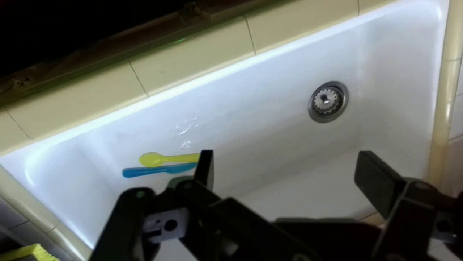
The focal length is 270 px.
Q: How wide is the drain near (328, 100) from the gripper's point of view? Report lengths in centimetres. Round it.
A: 11
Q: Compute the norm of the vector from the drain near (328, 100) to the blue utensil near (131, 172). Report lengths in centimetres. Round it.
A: 50
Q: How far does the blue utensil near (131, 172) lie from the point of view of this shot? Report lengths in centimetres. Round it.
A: 60
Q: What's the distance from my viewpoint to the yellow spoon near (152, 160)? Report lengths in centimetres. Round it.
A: 60
